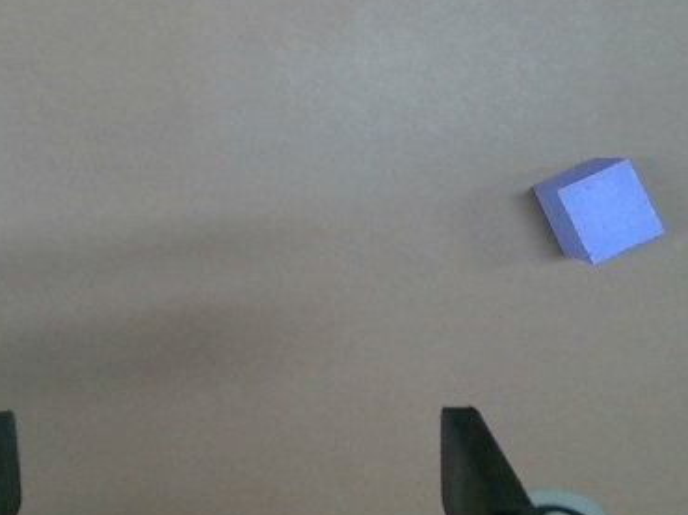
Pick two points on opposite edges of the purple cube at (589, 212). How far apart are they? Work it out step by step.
Real span ≈ 7.1 cm
Endpoints: (554, 229), (642, 189)
Span in the image = √((642 − 554)² + (229 − 189)²) = 97 px
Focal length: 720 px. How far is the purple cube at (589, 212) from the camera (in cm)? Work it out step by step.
Distance from the camera = focal length × real span ÷ span in the image = 720 × 7.1 ÷ 97 = 52.7 cm
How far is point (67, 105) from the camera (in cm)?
60.2
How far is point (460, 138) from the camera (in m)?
0.590
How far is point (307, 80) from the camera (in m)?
0.594
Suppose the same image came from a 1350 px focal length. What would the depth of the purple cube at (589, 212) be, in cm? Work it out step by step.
Distance from the camera = focal length × real span ÷ span in the image = 1350 × 7.1 ÷ 97 = 98.8 cm
